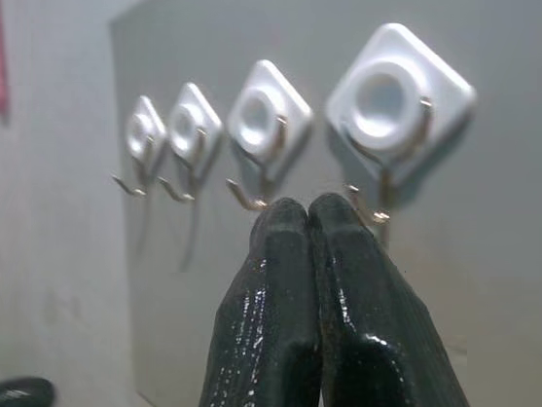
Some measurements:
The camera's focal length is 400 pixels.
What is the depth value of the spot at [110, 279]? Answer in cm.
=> 36.6 centimeters
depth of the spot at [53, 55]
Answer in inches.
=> 17.7 inches
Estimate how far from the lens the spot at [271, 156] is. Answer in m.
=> 0.184 meters
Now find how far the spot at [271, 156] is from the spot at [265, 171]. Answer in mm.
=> 9 millimeters
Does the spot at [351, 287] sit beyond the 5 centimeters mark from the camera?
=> Yep
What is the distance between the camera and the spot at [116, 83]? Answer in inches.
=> 12.4 inches
